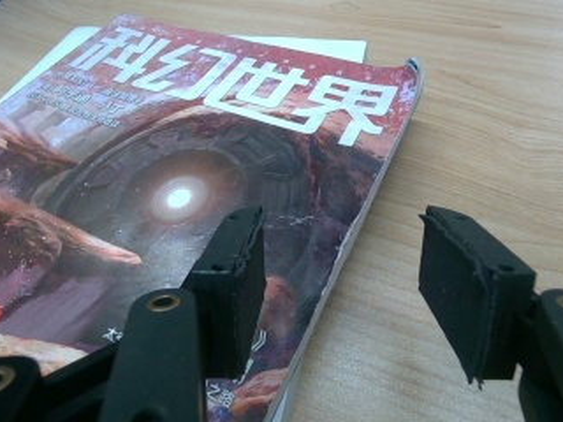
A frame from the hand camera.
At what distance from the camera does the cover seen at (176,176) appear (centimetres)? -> 15.2
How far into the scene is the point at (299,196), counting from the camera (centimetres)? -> 13.9
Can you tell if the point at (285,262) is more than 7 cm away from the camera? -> yes
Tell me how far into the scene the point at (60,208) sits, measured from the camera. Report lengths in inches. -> 5.9
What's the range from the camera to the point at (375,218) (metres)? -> 0.161
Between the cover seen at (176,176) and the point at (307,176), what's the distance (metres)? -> 0.051
